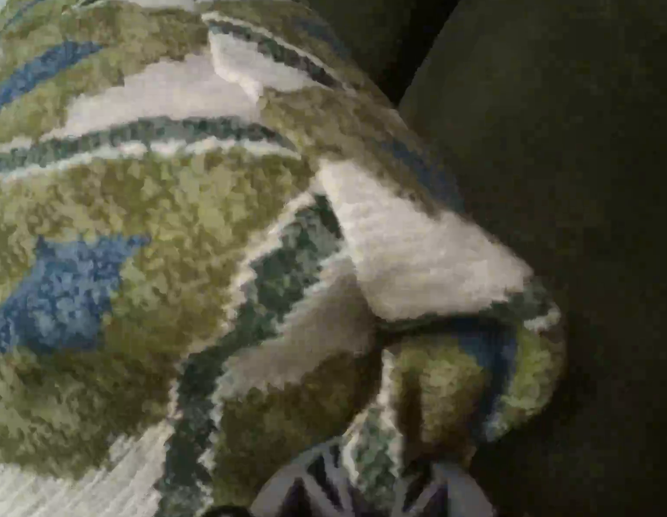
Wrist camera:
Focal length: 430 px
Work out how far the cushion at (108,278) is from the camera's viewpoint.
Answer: 9 cm
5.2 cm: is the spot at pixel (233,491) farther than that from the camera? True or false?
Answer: true
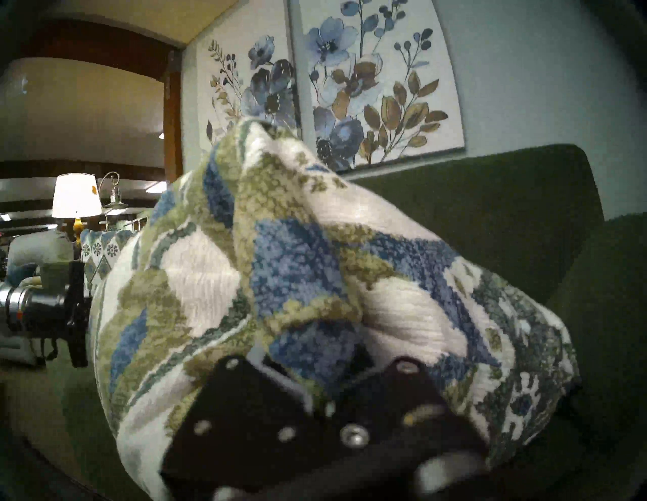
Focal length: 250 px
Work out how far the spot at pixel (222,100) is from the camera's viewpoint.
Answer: 142 cm
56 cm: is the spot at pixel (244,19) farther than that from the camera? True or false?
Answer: true
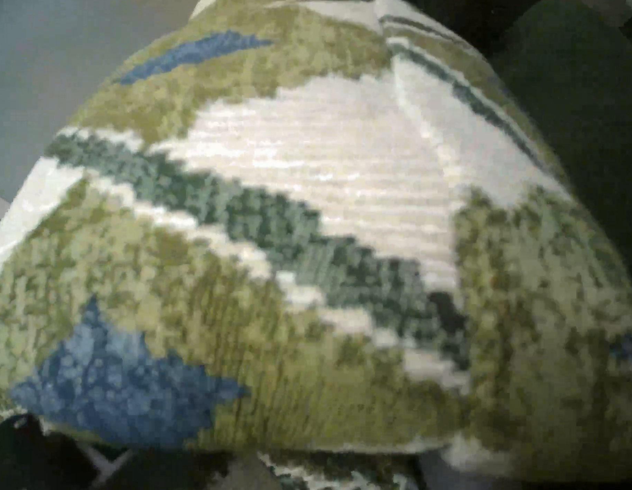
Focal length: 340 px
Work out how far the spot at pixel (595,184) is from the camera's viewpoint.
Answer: 18 cm
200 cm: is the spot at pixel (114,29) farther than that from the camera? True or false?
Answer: false
